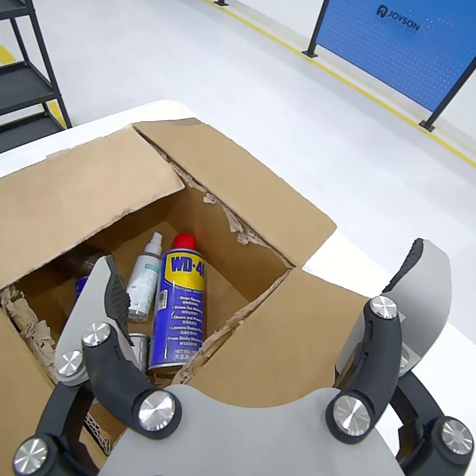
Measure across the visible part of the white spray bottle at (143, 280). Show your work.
Real size ~ 13.1 cm
Opposite edges: (135, 321), (152, 236)
Size in pixels = sqrt((152 - 135)**2 + (321 - 236)**2) = 87 px
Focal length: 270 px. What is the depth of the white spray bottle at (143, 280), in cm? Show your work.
Distance from the camera = focal length * real size / size in pixels = 270 * 13.1 / 87 = 40.7 cm
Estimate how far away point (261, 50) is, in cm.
254.8
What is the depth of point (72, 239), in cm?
27.5
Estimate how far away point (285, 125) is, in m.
1.926
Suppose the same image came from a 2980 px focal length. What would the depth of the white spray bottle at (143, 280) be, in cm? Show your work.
Distance from the camera = focal length * real size / size in pixels = 2980 * 13.1 / 87 = 448.7 cm
